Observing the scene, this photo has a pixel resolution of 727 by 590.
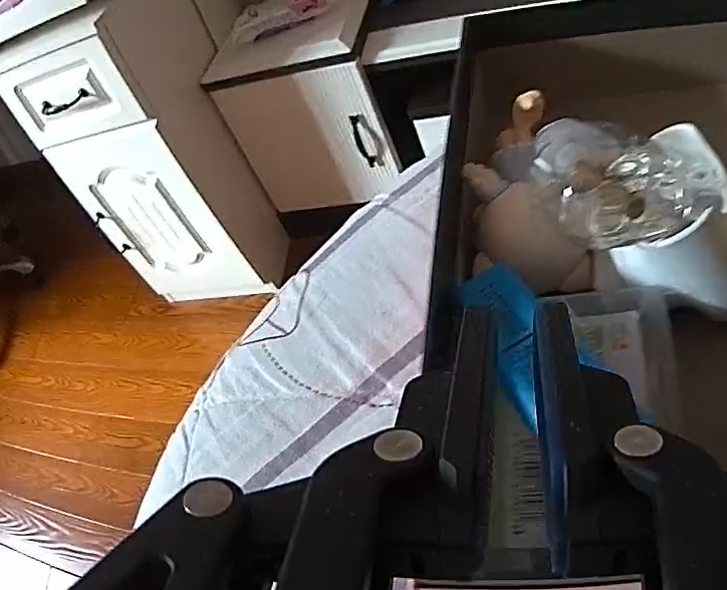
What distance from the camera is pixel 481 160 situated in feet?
0.757

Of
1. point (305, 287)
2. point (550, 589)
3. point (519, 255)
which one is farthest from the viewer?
point (305, 287)

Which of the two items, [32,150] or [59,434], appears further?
[32,150]

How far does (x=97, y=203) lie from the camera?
108.7cm

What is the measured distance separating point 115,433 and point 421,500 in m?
1.266

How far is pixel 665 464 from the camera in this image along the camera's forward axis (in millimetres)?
66

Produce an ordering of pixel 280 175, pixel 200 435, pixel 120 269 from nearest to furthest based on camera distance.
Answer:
pixel 200 435 < pixel 280 175 < pixel 120 269

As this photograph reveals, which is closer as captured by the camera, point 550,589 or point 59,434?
point 550,589

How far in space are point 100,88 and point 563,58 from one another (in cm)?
81.0

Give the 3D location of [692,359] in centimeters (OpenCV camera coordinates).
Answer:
(10.3, 2.4, 17.8)

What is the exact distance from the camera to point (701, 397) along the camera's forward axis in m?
0.170

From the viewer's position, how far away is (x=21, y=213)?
1.830 m

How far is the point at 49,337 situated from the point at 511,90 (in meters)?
1.473

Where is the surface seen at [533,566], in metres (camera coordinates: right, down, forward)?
(0.035, 0.065, 0.130)

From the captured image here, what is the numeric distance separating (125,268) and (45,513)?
633mm

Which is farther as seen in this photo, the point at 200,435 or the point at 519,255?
the point at 200,435

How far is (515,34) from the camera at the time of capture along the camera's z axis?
0.810 feet

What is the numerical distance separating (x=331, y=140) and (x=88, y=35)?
1.545ft

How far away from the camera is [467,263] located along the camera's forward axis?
0.193 m

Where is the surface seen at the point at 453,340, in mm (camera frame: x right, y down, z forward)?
(25, 13, 173)

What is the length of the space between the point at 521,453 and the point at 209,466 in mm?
126

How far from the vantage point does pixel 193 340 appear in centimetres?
126.1

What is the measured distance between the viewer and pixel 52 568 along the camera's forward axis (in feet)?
3.457
